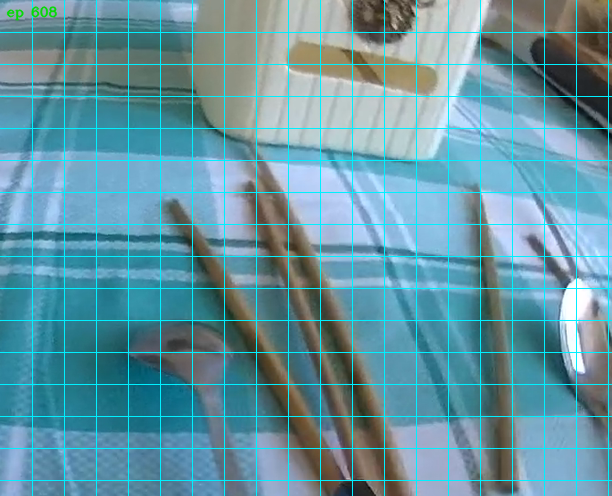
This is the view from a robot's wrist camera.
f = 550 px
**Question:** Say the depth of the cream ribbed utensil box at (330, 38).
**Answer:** 29.4 cm

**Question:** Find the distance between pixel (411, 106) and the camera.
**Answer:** 33.7 cm

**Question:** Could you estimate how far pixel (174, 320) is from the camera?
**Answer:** 19.8 cm

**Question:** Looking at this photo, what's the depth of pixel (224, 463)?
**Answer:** 16.0 cm

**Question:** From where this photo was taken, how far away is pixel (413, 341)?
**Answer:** 22.8 cm

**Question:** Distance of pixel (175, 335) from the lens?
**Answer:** 19.0 cm

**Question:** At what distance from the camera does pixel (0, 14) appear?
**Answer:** 45.6 cm

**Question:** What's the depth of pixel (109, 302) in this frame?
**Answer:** 19.8 cm

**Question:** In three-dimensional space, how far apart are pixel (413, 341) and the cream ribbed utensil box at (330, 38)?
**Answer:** 16.9 cm

